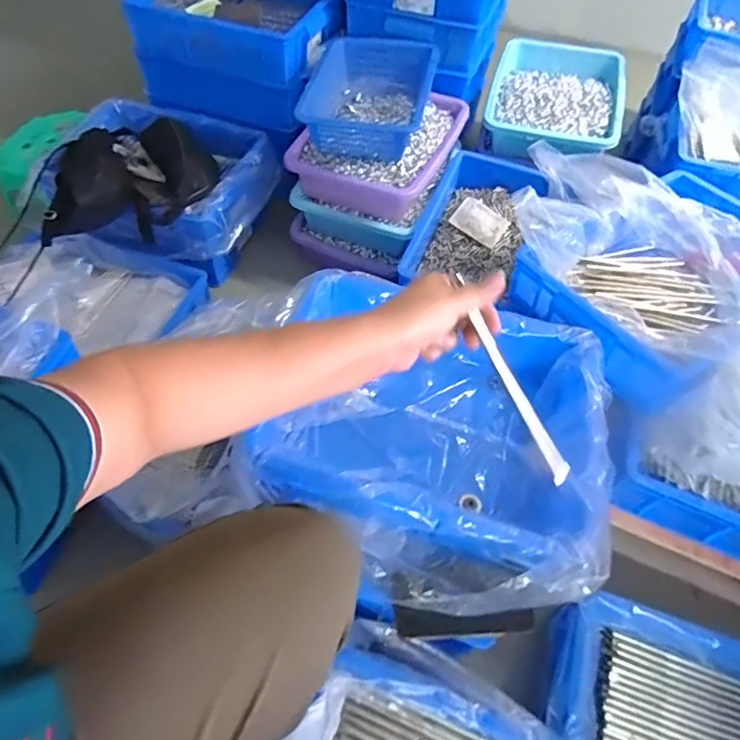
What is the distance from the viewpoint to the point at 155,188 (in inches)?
42.27

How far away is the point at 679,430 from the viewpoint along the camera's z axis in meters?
0.740

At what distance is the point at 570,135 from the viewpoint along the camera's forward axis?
1.100 m

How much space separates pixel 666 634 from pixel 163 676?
703 mm

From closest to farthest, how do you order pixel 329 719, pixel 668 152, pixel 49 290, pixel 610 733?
pixel 329 719, pixel 49 290, pixel 610 733, pixel 668 152

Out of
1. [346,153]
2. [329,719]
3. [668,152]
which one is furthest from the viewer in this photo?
[668,152]

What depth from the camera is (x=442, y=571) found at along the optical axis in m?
0.649

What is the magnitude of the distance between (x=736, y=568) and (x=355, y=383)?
72.0cm

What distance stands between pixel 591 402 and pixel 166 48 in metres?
1.098

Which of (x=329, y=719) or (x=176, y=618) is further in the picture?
(x=329, y=719)

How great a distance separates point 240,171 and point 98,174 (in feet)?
0.895

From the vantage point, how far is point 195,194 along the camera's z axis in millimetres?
984

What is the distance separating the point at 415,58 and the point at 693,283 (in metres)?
0.718

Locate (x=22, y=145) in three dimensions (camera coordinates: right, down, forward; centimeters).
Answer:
(-82.3, -53.3, 115.1)

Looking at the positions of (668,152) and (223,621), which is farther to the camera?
(668,152)

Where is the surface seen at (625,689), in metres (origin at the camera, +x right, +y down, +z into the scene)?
(0.353, 0.439, 0.783)

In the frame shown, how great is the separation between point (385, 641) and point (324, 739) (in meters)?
0.113

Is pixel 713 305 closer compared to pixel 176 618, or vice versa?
pixel 176 618

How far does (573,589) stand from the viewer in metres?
0.594

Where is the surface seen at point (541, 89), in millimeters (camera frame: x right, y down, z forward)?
(405, -666, 1189)

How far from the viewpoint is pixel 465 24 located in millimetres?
1004

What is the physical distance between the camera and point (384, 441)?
747 millimetres

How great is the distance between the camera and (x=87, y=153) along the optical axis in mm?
998
